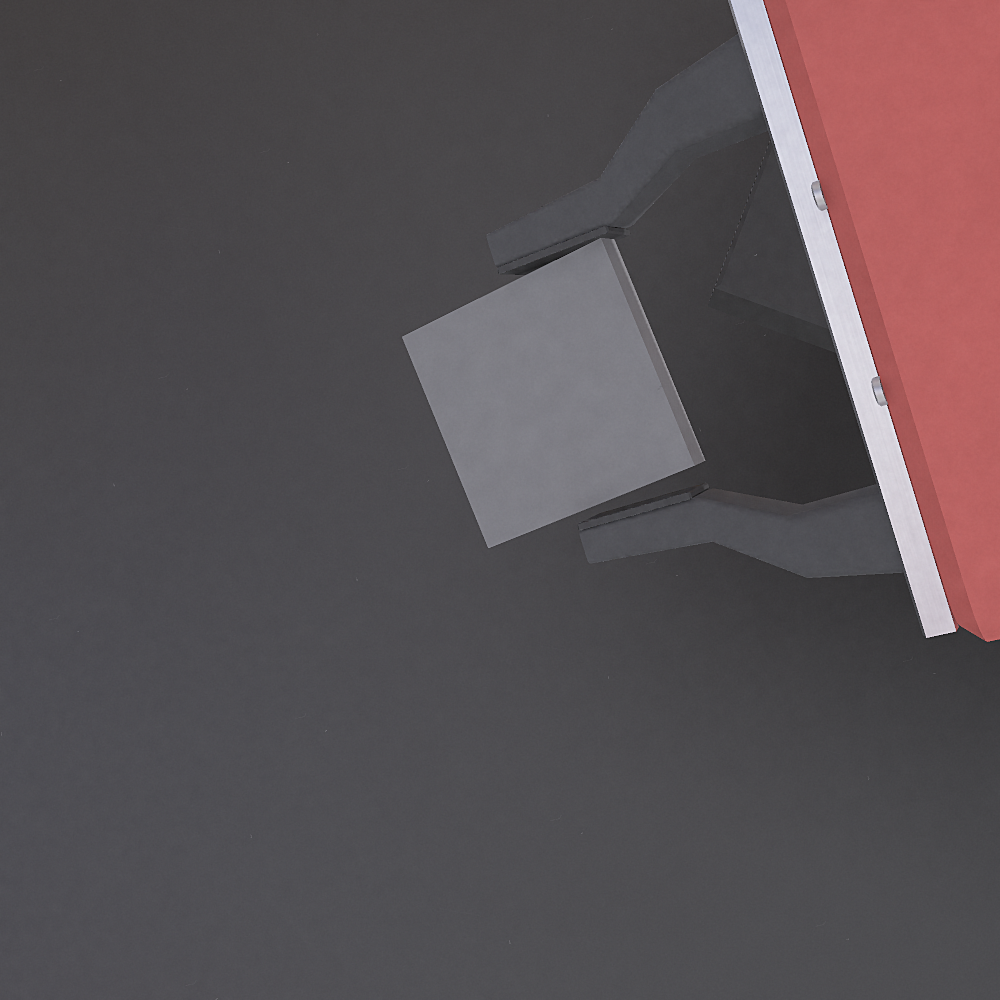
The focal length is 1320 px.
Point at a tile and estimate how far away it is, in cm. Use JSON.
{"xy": [553, 394], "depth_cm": 25.2}
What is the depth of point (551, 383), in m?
0.252
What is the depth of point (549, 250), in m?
0.245
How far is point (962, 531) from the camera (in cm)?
21.4
